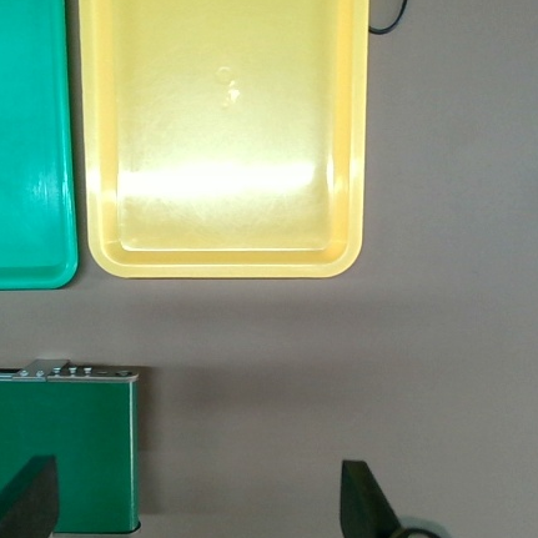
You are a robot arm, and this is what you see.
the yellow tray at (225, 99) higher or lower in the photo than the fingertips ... higher
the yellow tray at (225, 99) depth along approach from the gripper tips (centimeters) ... 33.7
